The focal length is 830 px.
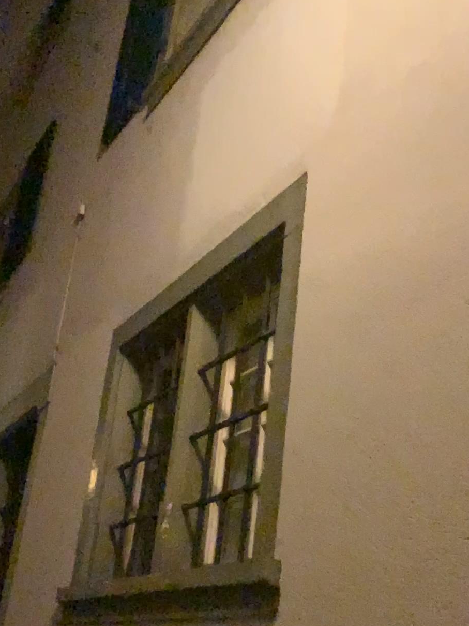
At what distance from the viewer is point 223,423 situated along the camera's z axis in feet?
10.3

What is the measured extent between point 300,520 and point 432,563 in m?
0.59

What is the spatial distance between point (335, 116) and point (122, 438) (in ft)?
6.58

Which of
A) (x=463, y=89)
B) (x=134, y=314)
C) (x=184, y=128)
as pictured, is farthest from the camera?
(x=184, y=128)

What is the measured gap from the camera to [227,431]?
122 inches

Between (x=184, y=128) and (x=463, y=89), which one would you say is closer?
(x=463, y=89)

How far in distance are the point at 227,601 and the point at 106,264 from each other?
9.45 feet

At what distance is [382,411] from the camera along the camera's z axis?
6.89ft

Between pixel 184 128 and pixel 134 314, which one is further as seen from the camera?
pixel 184 128

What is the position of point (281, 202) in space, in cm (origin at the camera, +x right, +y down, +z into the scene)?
(17, -39, 299)

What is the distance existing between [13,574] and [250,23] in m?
3.29

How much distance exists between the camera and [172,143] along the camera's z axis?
447cm

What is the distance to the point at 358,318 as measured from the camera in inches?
91.7

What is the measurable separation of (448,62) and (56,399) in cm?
321

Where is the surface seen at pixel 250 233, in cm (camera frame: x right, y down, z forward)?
(6, -30, 316)

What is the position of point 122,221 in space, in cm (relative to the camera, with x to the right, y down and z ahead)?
(-67, -54, 498)

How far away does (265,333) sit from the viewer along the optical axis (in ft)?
10.1

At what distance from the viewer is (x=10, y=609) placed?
466 cm

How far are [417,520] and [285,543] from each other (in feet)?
1.93

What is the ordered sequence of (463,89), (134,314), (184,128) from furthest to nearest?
1. (184,128)
2. (134,314)
3. (463,89)

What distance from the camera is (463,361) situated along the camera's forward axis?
1881mm

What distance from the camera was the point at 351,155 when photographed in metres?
2.64
